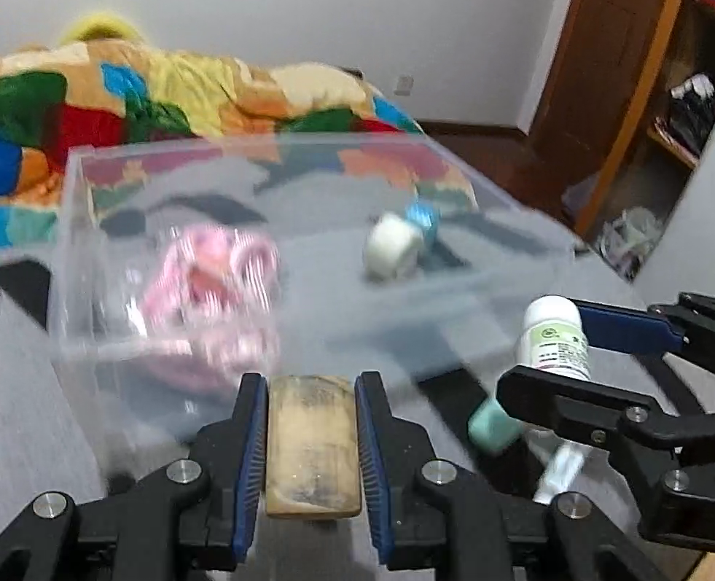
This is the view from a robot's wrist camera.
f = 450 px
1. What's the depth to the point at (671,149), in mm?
1139 mm
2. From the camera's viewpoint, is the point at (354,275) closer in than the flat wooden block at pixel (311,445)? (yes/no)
no
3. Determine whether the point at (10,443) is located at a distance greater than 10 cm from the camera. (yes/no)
yes
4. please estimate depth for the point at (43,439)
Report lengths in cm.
15.8 cm
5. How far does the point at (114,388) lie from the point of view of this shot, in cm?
13.7 cm
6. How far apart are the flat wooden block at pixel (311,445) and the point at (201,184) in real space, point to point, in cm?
21.1 cm
